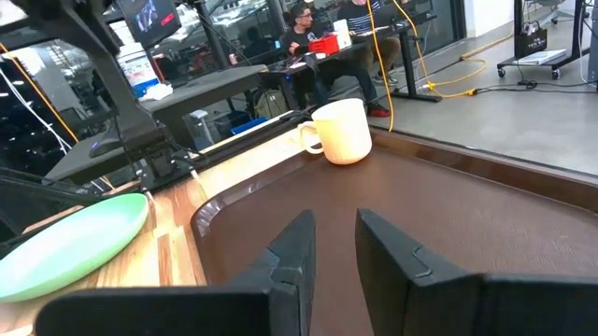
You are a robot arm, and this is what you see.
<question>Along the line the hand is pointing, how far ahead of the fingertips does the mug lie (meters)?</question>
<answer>0.375 m</answer>
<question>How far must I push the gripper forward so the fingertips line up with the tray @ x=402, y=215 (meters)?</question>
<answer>0.220 m</answer>
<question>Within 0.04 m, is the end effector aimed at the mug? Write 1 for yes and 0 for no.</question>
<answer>0</answer>
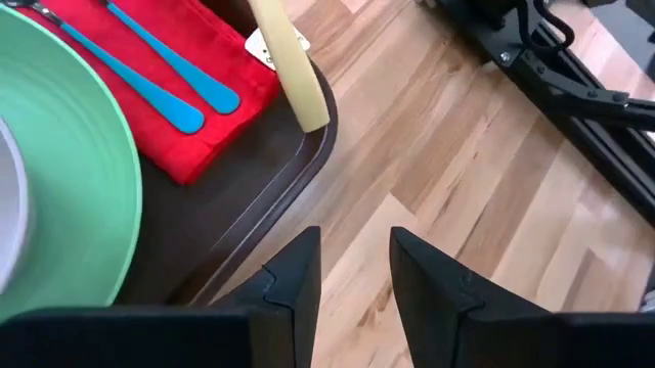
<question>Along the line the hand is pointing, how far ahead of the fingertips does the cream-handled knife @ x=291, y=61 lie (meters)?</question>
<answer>0.085 m</answer>
